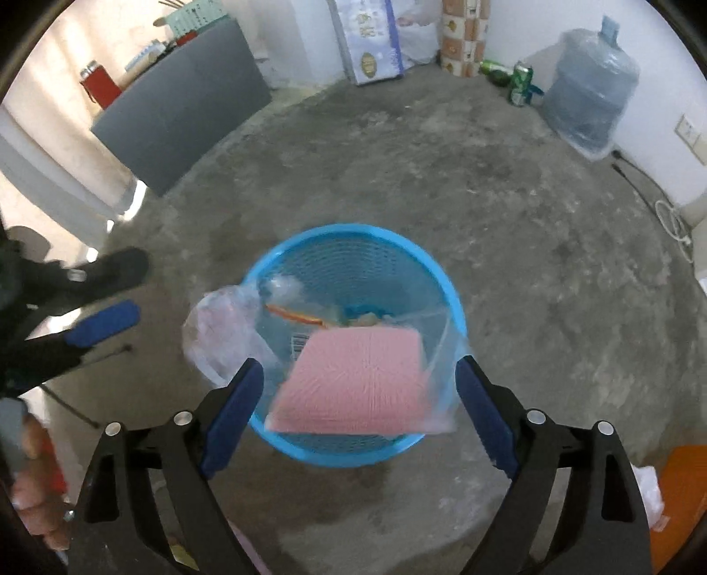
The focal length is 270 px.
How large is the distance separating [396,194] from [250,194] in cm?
36.2

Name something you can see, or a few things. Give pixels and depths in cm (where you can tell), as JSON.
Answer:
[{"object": "bright white wall", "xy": [521, 25]}, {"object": "water jug", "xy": [590, 92]}, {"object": "mottled grey concrete floor", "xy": [465, 185], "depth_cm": 53.8}, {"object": "pink packet", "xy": [354, 381]}]

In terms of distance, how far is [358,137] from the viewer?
2.076 feet

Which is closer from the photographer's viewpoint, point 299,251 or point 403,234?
point 299,251

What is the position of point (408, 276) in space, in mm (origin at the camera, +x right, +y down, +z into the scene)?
(53, -16, 293)

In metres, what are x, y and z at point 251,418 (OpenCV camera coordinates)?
(-0.108, 0.127, 0.235)

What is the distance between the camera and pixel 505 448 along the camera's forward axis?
0.206ft

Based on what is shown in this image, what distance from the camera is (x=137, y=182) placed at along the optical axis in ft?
2.423

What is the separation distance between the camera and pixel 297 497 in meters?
0.377

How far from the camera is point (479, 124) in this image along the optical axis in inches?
23.81

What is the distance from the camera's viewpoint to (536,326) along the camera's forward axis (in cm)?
41.9

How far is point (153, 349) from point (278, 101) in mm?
889

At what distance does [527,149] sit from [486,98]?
263mm

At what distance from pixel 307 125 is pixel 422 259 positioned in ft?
2.164

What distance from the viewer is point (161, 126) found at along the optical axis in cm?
54.2

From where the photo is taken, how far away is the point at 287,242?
0.302 metres

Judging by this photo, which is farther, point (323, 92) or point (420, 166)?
point (323, 92)

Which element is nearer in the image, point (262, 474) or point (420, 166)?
point (262, 474)
